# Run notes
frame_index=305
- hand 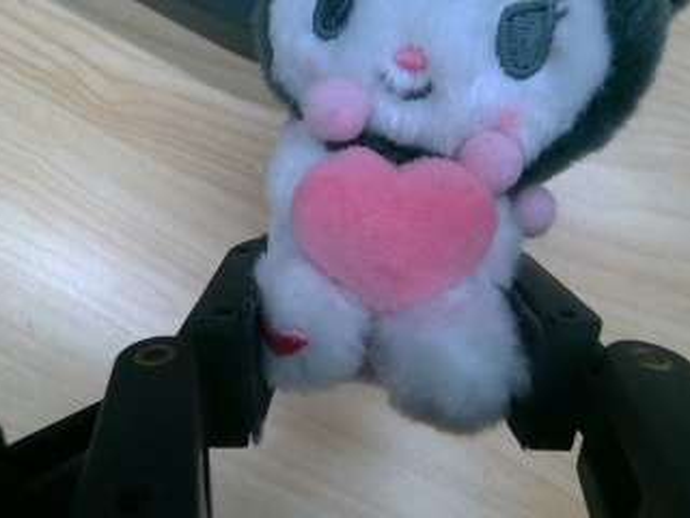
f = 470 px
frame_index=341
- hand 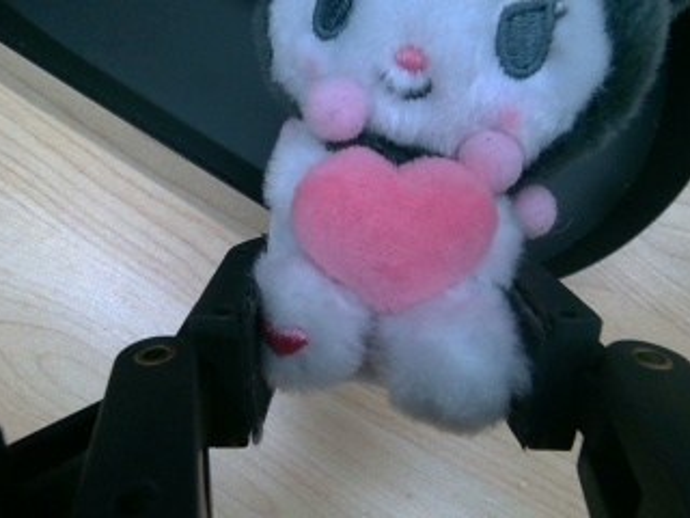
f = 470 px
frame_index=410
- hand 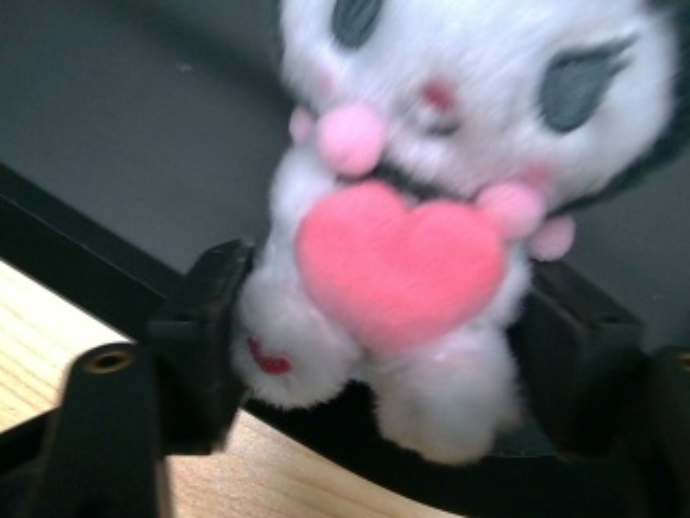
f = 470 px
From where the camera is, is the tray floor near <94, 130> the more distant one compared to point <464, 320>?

Yes.

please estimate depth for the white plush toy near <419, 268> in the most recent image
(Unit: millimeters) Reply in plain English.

The white plush toy near <419, 268> in the most recent image sits 69 mm from the camera.

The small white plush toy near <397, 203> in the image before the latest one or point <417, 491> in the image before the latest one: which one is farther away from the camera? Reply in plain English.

Between the small white plush toy near <397, 203> in the image before the latest one and point <417, 491> in the image before the latest one, the object deeper in the scene is point <417, 491> in the image before the latest one.

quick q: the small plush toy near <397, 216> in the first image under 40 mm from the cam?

No.

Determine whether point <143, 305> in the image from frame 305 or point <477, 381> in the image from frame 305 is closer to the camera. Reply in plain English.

Looking at point <143, 305> in the image from frame 305 and point <477, 381> in the image from frame 305, the camera sits closer to point <477, 381> in the image from frame 305.

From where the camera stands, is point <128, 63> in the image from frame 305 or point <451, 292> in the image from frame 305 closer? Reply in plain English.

Checking point <128, 63> in the image from frame 305 against point <451, 292> in the image from frame 305, the one with less depth is point <451, 292> in the image from frame 305.

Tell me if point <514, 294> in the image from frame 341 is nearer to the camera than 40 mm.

No.

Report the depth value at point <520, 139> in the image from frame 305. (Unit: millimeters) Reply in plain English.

Seen from the camera, point <520, 139> in the image from frame 305 lies at a depth of 67 mm.

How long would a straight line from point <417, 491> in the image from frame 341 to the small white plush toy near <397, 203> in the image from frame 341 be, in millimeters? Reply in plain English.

The actual distance between point <417, 491> in the image from frame 341 and the small white plush toy near <397, 203> in the image from frame 341 is close to 144 mm.

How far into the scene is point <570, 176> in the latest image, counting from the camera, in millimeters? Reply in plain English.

The estimated depth of point <570, 176> in the latest image from the camera is 67 mm.

